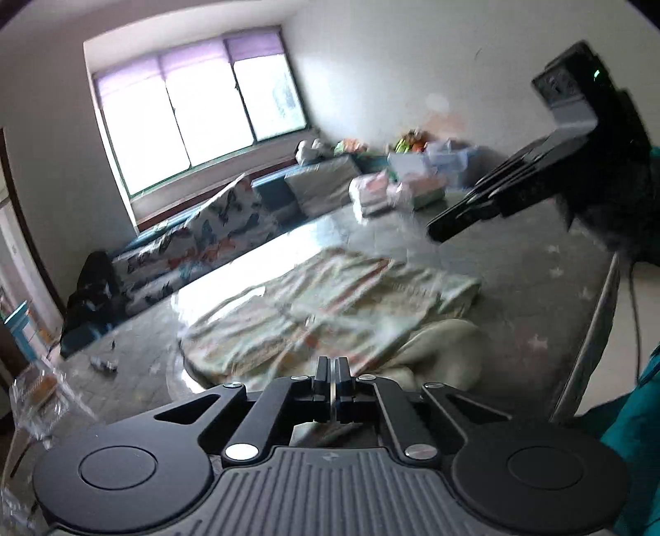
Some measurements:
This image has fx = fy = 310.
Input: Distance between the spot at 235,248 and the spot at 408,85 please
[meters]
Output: 1.75 m
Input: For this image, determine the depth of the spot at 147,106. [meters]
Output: 2.10 m
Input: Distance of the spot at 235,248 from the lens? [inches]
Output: 75 in
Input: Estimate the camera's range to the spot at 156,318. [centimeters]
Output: 55 cm
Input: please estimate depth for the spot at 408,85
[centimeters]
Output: 189 cm
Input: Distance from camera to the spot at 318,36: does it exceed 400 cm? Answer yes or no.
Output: No
